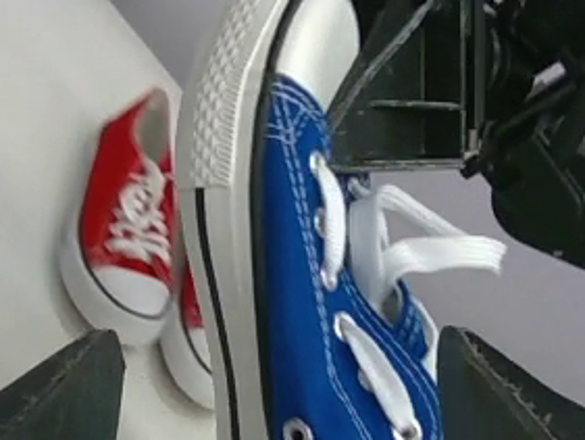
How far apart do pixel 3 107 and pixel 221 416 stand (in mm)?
556

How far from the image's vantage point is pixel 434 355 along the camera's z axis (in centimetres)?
25.5

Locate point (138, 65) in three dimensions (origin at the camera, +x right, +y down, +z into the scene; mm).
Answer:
(-170, -169, 896)

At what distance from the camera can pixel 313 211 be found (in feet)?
0.794

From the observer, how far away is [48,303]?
0.613 meters

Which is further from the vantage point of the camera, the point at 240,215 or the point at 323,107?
the point at 323,107

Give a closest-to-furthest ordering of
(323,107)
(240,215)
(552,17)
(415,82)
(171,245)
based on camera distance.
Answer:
(240,215), (323,107), (415,82), (552,17), (171,245)

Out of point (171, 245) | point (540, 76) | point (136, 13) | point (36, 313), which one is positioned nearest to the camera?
point (540, 76)

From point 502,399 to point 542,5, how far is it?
0.314 meters

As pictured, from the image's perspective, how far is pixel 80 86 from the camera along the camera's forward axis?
0.804 m

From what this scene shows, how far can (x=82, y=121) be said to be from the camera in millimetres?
773

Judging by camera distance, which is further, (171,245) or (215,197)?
(171,245)

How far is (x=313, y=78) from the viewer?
26.5 cm

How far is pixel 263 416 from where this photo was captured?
227mm

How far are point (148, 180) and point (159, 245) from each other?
0.059 m

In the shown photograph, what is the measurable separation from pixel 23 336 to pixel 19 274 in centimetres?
5.7

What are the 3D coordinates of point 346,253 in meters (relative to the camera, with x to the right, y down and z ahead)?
(0.017, 0.010, 0.255)

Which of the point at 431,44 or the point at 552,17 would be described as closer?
the point at 431,44

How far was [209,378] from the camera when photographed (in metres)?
0.614

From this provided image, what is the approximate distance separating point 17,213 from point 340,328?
0.474m

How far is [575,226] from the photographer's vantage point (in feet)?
1.361

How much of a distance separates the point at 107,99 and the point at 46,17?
0.373ft

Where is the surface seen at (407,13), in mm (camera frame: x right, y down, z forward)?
(42, -77, 306)
